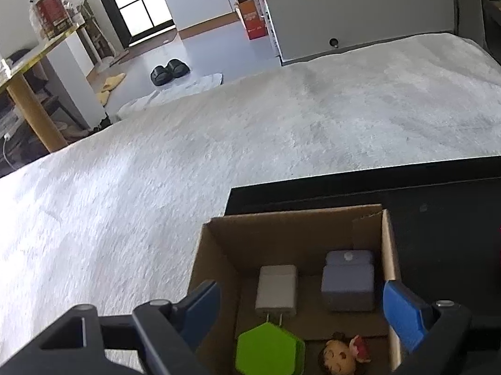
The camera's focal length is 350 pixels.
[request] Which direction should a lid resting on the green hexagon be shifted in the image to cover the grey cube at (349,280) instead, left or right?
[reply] right
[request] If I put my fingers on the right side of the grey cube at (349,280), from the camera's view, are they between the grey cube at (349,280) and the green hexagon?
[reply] no
